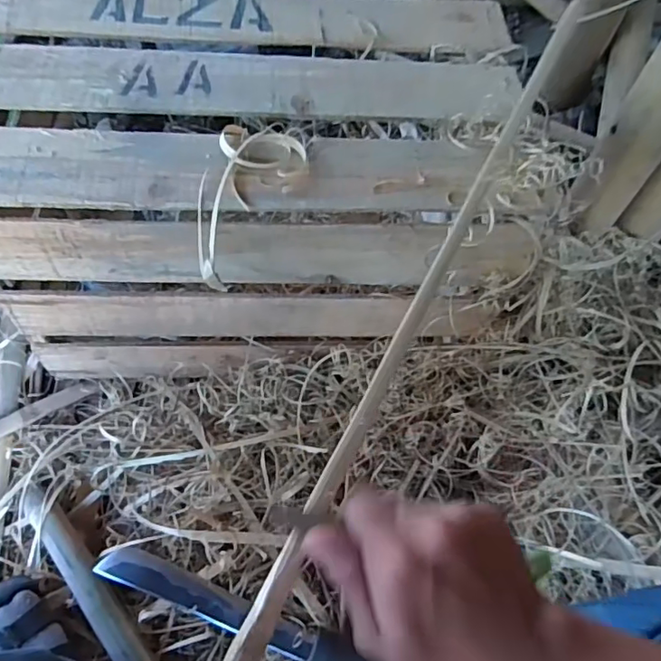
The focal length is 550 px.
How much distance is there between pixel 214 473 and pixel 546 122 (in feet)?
2.984

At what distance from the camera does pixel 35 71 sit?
1.810 feet

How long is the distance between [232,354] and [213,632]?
35.0cm

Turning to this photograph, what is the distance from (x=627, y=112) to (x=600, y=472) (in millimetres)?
466

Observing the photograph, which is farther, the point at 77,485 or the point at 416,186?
the point at 77,485

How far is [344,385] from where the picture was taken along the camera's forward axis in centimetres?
69.2

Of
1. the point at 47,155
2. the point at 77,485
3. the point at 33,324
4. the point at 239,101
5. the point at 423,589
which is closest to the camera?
the point at 423,589

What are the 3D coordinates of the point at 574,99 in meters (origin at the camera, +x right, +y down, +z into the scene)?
(0.502, -0.479, 1.242)

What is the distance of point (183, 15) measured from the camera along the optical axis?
634 mm

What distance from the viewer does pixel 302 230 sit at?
535 millimetres

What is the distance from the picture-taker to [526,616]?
0.838 feet

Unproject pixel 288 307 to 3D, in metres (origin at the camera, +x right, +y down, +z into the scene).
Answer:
(-0.052, -0.025, 0.639)

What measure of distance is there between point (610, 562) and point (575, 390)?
0.206 meters

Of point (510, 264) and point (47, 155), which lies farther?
point (510, 264)

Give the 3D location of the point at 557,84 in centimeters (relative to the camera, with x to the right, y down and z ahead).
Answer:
(45.6, -49.8, 121.2)

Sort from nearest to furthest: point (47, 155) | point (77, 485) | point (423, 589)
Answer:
point (423, 589), point (47, 155), point (77, 485)

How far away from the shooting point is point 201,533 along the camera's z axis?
622mm

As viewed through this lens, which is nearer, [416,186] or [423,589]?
[423,589]

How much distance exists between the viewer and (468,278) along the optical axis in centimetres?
59.5

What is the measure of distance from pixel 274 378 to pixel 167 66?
37.8 centimetres

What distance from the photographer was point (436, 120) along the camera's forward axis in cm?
58.6

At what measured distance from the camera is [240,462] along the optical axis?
0.674 m

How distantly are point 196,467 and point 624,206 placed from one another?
28.84 inches
